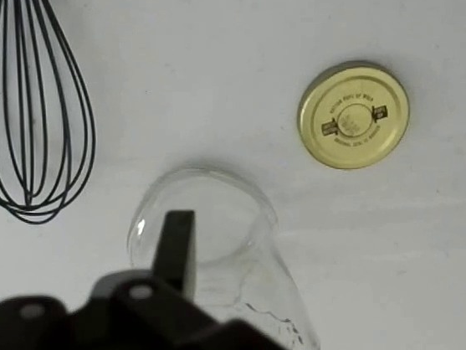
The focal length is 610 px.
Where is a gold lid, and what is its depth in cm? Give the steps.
Position in the image: (355, 102)
Endpoints: (312, 155), (392, 76)
Span in the image = sqrt((392 - 312)^2 + (155 - 76)^2) = 112 px
Actual span ≈ 6.6 cm
Depth = focal length * actual span / span in the image = 610 * 6.6 / 112 = 35.9 cm
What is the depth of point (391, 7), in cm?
34.3
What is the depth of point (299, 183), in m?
0.389
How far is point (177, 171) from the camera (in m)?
0.373
